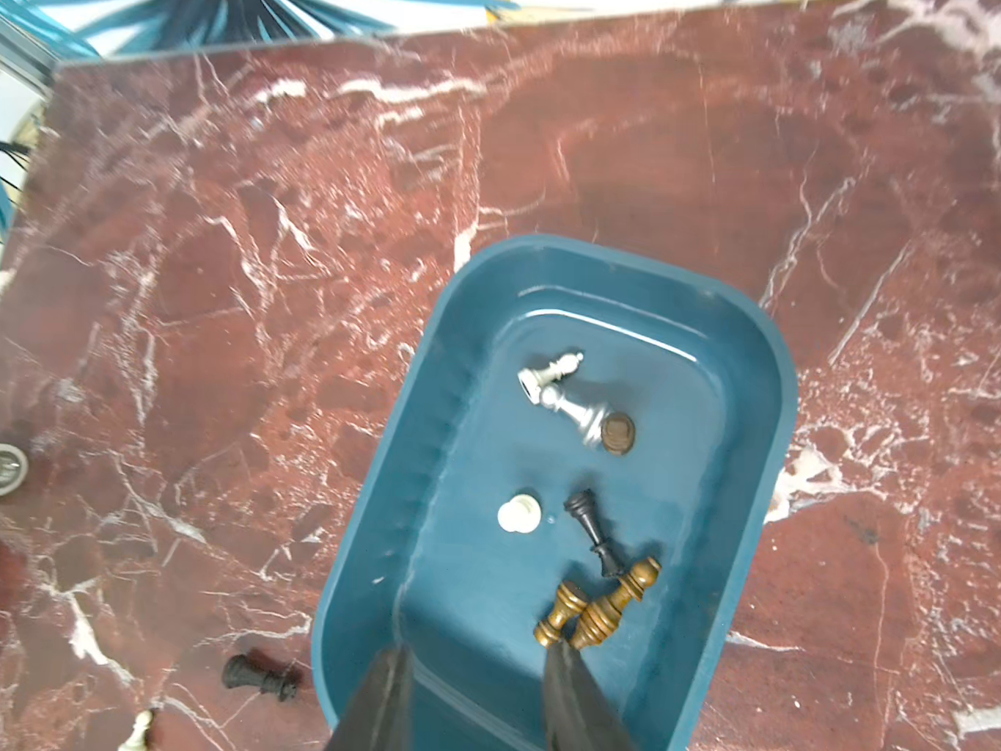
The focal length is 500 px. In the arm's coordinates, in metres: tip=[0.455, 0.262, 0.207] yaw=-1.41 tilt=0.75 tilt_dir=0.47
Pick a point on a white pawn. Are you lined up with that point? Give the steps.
White pawn: pixel (521, 512)
Where the gripper would land if lowered straight down: (567, 578)
Offset right in the image ≈ -0.023 m
Offset up in the image ≈ 0.032 m
Image right, in the arm's axes = (cos(yaw), sin(yaw)) = (cos(-1.41), sin(-1.41)) = (0.160, -0.987)
Image up, in the arm's axes = (-sin(yaw), cos(yaw)) = (0.987, 0.160)
Move = offset right * image right + offset up * image up = -0.023 * (0.160, -0.987) + 0.032 * (0.987, 0.160) = (0.028, 0.028) m
New position = tip + move = (0.455, 0.262) + (0.028, 0.028) = (0.483, 0.290) m
Length of the move = sqrt(0.028^2 + 0.028^2) = 0.040 m
Lined up (within 0.02 m)? 0.040 >= 0.02, so no
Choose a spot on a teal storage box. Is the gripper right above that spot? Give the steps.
Teal storage box: pixel (752, 490)
Where the gripper would land if lowered straight down: (567, 578)
Offset right in the image ≈ 0.081 m
Offset up in the image ≈ 0.039 m
Image right, in the arm's axes = (cos(yaw), sin(yaw)) = (cos(-1.41), sin(-1.41)) = (0.160, -0.987)
Image up, in the arm's axes = (-sin(yaw), cos(yaw)) = (0.987, 0.160)
Move = offset right * image right + offset up * image up = 0.081 * (0.160, -0.987) + 0.039 * (0.987, 0.160) = (0.051, -0.074) m
New position = tip + move = (0.455, 0.262) + (0.051, -0.074) = (0.506, 0.188) m
Length of the move = sqrt(0.051^2 + (-0.074)^2) = 0.090 m
Lined up (within 0.02 m)? 0.090 >= 0.02, so no
